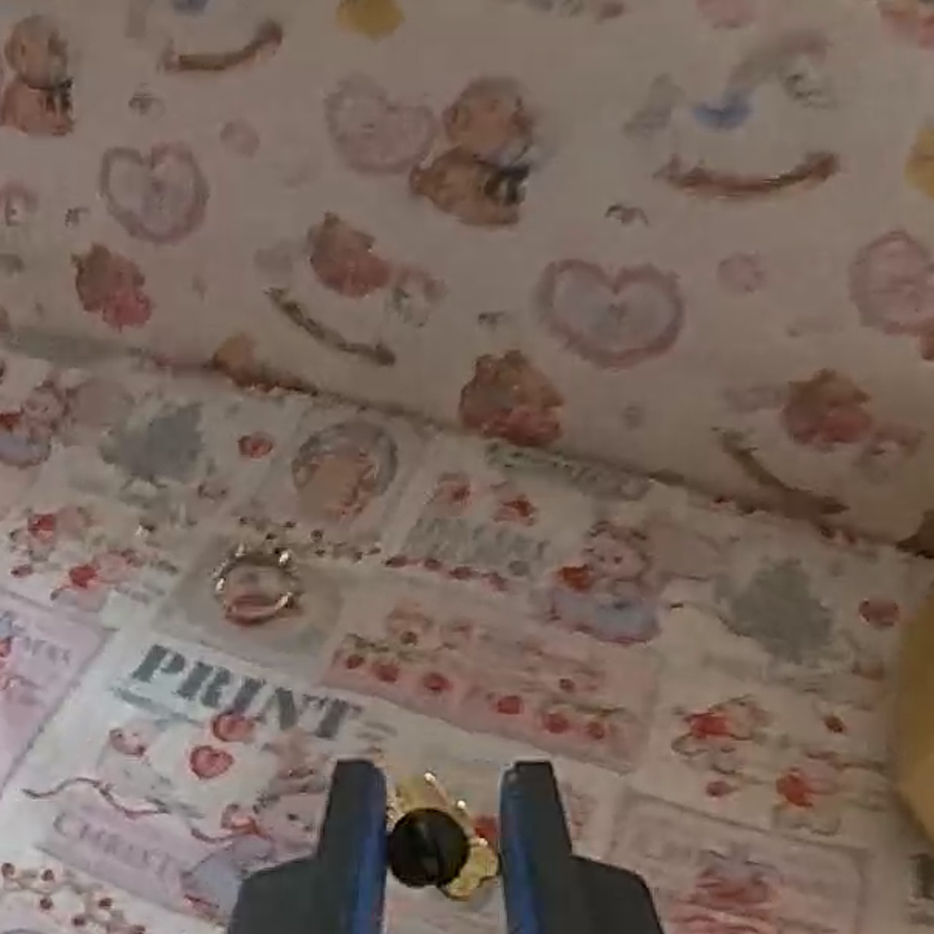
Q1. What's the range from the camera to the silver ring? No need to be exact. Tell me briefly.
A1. The silver ring lies at roughly 23 cm from the camera.

